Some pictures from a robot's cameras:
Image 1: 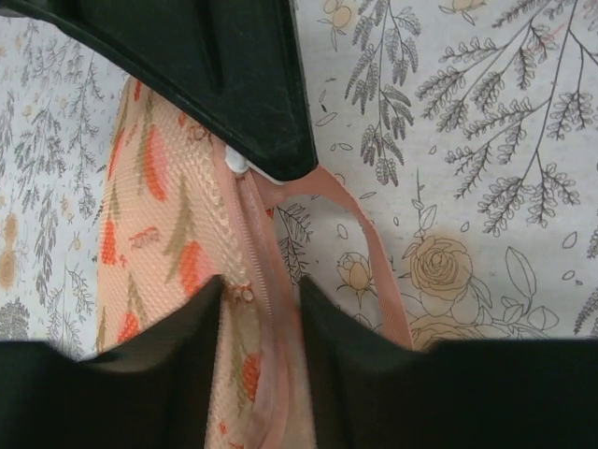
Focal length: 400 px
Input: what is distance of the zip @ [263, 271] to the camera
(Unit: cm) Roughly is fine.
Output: 13 centimeters
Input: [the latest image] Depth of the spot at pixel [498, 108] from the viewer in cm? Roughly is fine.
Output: 18 centimeters
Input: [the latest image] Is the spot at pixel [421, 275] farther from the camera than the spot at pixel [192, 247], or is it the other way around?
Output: The spot at pixel [421, 275]
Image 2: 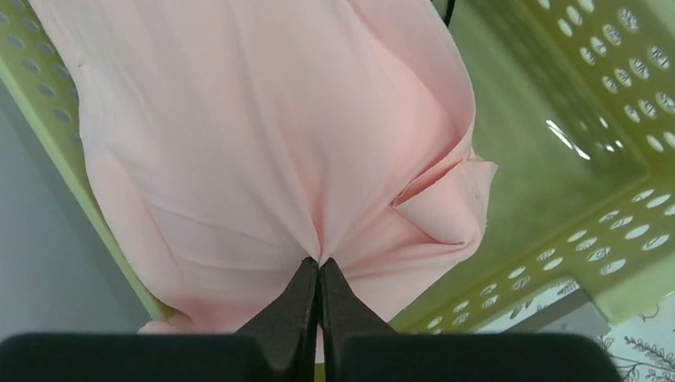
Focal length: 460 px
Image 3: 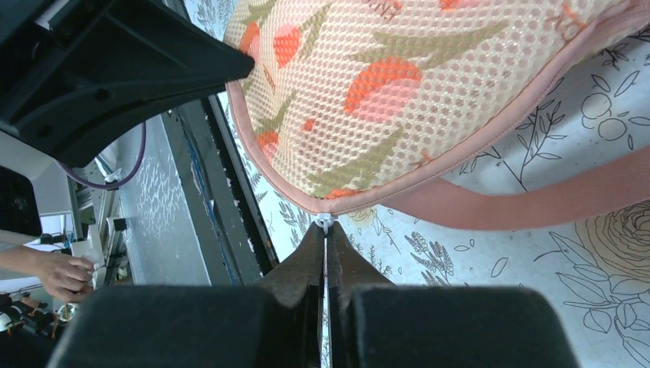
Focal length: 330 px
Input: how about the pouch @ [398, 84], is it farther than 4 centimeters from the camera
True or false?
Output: True
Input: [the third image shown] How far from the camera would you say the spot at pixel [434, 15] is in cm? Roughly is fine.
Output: 10 centimeters
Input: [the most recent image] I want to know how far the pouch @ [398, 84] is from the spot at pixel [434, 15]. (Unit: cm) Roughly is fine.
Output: 2 centimeters
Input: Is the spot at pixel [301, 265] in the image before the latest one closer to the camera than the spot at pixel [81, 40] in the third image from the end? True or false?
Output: False
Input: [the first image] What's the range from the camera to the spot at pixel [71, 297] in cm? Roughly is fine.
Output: 32 centimeters
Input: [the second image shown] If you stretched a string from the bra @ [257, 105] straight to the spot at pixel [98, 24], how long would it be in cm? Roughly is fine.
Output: 6 centimeters
